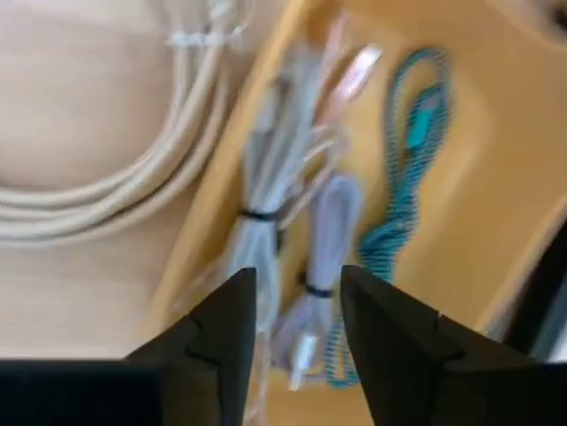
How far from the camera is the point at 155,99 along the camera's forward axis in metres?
0.146

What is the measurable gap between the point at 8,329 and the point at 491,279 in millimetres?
216

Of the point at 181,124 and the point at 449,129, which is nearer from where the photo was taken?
the point at 181,124

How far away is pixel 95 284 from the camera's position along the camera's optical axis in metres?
0.163

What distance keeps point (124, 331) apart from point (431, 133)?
172 millimetres

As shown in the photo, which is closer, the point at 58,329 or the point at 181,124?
the point at 181,124

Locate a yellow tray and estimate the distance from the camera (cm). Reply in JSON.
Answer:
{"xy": [495, 154], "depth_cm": 18.0}

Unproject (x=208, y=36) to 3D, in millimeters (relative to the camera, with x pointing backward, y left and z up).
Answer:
(-131, 26, 62)

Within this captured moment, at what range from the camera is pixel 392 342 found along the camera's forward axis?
0.073m

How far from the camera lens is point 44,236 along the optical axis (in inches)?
5.40

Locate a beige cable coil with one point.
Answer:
[39,214]

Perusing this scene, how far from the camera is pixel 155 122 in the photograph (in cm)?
14.9

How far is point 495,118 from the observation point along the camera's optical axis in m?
0.177

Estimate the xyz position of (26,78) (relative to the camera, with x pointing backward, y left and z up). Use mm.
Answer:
(-131, 93, 48)

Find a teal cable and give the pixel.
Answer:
(408, 178)

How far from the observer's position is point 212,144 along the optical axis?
150 mm

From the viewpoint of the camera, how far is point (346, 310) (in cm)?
10.0

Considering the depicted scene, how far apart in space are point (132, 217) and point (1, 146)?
0.178 ft

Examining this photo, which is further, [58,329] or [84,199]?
[58,329]

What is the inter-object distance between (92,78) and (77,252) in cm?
7.1
